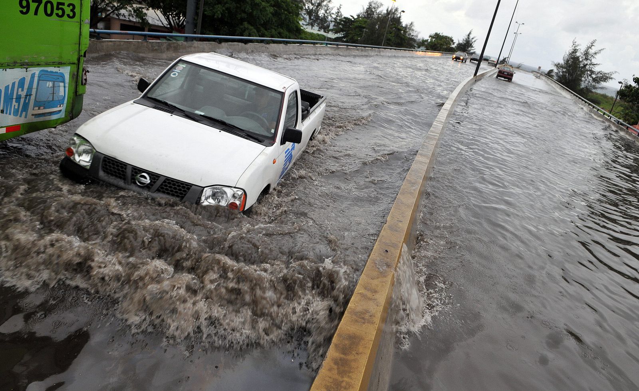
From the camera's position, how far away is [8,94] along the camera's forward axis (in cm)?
424

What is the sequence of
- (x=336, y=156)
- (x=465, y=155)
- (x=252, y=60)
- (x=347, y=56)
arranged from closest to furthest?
(x=336, y=156) < (x=465, y=155) < (x=252, y=60) < (x=347, y=56)

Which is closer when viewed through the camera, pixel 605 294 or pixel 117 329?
pixel 117 329

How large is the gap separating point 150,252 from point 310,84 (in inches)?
532

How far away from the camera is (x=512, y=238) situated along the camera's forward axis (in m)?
6.06

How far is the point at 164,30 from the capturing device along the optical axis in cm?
4097

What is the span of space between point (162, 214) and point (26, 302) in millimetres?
1231

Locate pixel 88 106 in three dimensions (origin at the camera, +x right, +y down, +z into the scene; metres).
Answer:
(-4.32, -1.66, 8.05)

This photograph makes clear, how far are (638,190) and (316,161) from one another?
840 centimetres

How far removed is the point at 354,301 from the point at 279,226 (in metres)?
1.63

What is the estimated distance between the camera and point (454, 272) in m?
4.84

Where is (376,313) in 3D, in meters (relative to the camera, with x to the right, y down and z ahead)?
(0.42, 0.87, 3.19)

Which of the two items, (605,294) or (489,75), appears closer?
(605,294)

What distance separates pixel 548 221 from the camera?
6965mm

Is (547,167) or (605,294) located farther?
(547,167)

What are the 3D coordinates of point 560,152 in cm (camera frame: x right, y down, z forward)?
(725, -129, 1296)

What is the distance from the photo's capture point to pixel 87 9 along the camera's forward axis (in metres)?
5.00

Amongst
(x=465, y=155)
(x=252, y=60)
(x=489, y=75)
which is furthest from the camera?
(x=489, y=75)

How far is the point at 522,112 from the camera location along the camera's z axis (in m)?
20.8

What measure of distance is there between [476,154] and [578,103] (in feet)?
98.6

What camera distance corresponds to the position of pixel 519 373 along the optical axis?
3490 millimetres

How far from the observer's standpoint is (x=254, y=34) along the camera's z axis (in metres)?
36.0

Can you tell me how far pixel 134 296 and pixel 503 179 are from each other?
7.61 meters
